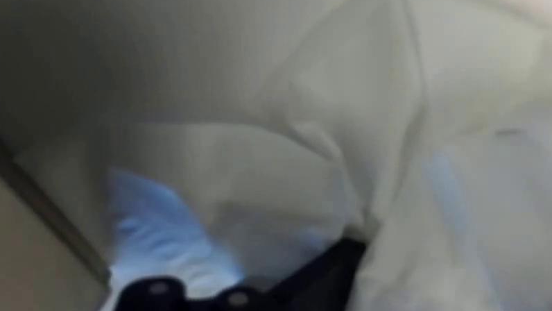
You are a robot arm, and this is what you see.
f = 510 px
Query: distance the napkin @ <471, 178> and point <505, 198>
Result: 1.0 centimeters
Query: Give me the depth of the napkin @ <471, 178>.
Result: 12.4 centimeters
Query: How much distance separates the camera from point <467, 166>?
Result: 12.4 centimeters
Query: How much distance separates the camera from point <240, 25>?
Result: 12.0 centimeters
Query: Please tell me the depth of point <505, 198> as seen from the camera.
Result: 12.2 centimeters
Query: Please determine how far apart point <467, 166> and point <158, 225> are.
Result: 8.1 centimeters
